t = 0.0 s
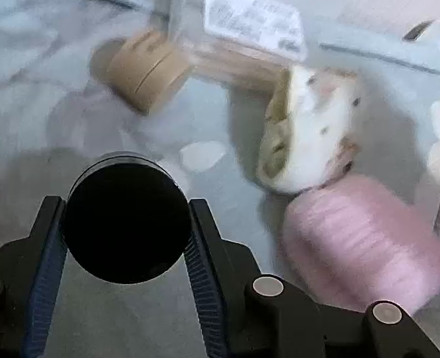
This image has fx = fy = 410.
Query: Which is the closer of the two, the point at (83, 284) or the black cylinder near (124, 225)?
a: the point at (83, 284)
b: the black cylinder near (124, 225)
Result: b: the black cylinder near (124, 225)
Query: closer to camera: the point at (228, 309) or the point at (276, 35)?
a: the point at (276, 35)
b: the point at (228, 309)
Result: b: the point at (228, 309)
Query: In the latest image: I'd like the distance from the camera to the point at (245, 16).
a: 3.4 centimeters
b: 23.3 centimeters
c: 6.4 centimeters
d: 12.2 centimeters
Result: b: 23.3 centimeters
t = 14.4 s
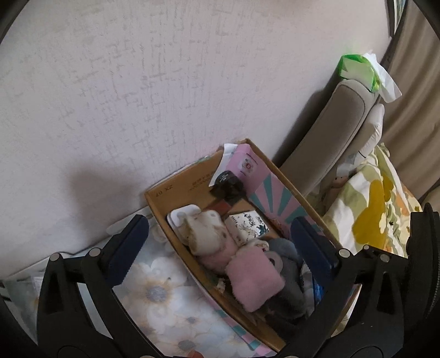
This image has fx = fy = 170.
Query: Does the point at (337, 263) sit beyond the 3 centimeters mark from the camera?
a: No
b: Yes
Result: b: Yes
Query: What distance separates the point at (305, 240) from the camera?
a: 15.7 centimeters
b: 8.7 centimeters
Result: b: 8.7 centimeters
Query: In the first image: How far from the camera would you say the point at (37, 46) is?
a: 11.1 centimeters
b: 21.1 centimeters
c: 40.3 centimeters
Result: b: 21.1 centimeters
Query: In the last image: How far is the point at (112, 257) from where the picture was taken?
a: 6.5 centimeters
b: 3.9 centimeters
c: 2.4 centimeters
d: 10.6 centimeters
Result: a: 6.5 centimeters
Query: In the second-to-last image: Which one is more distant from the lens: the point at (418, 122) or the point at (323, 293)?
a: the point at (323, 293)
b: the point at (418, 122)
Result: b: the point at (418, 122)
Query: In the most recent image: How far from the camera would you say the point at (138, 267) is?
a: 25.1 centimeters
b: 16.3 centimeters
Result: a: 25.1 centimeters
